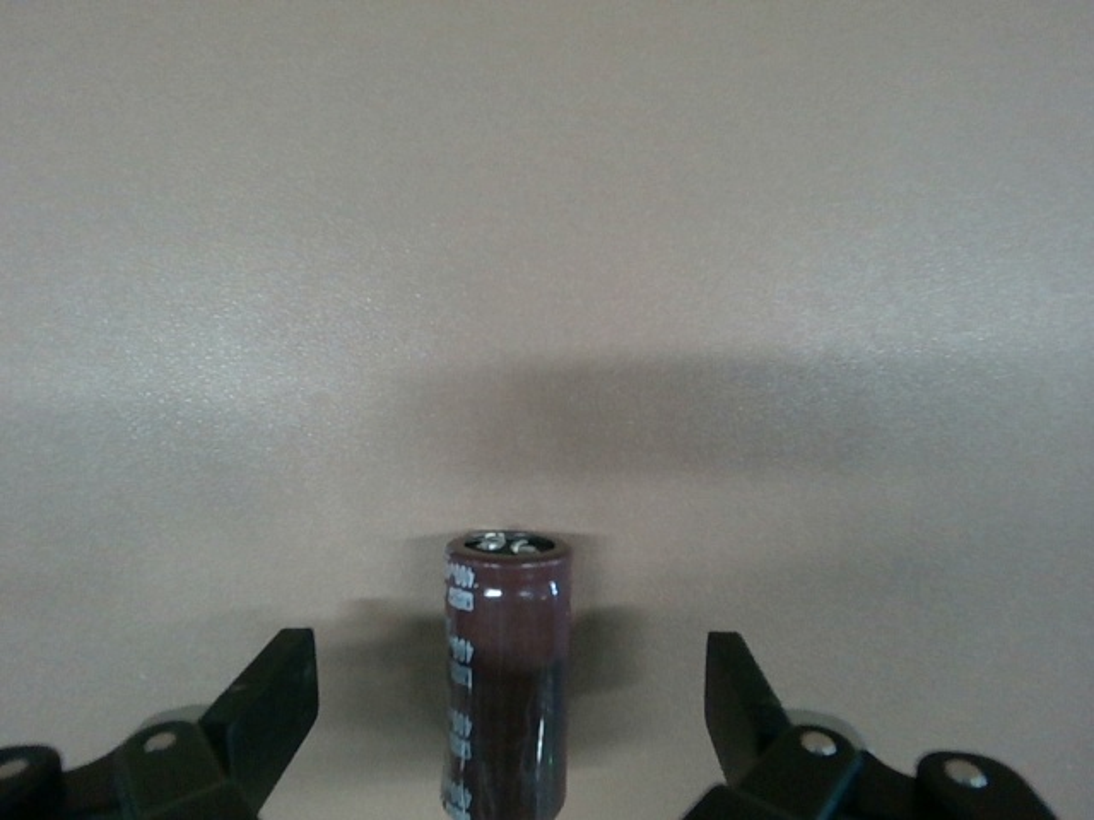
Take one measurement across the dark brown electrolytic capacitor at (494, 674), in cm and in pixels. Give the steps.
Physical size: about 2.6 cm
Endpoints: (450, 674), (566, 676)
Size in pixels = sqrt((566 - 450)^2 + (676 - 674)^2) = 116 px
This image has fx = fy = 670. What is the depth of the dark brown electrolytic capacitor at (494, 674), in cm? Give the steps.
Distance = focal length * physical size / size in pixels = 670 * 2.6 / 116 = 15.0 cm
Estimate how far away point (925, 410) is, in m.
0.174
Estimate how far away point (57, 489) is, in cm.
16.3
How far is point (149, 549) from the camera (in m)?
0.165
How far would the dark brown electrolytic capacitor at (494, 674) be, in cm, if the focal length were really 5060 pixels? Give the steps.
Distance = focal length * physical size / size in pixels = 5060 * 2.6 / 116 = 113.4 cm
